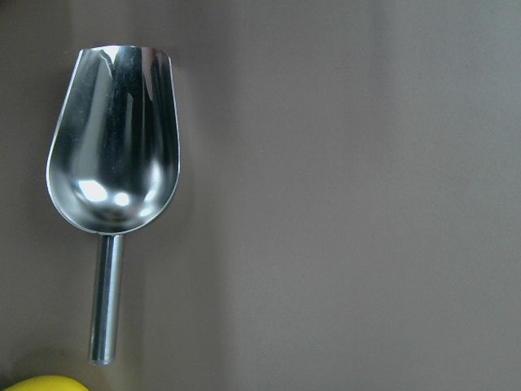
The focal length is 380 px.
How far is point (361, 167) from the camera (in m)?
0.31
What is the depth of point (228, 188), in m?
0.32
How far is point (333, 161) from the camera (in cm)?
31.0
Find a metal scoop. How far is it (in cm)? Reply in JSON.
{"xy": [112, 163], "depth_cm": 28.9}
